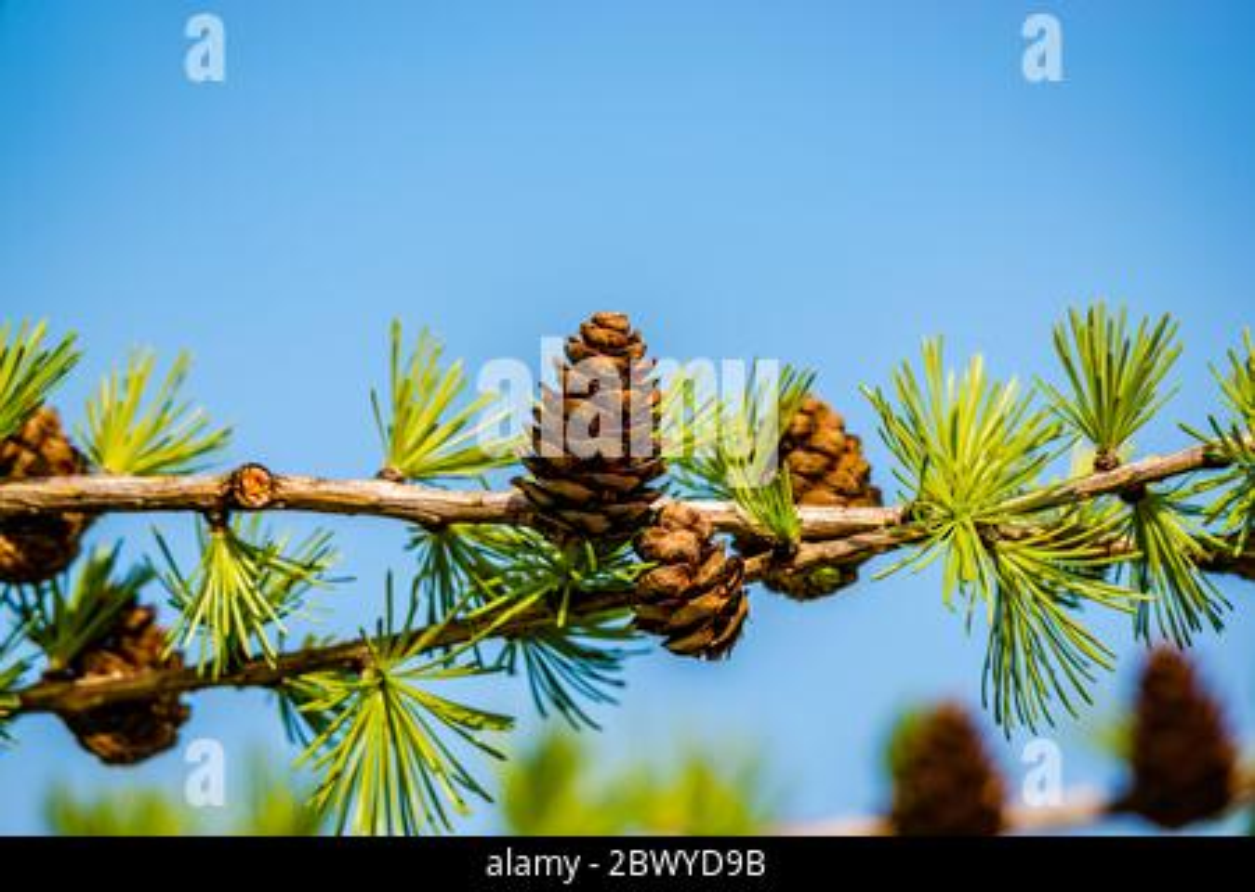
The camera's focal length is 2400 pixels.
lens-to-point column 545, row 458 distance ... 0.362m
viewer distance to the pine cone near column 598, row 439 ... 0.360m
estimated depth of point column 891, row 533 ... 0.370m
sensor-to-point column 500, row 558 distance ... 0.396m
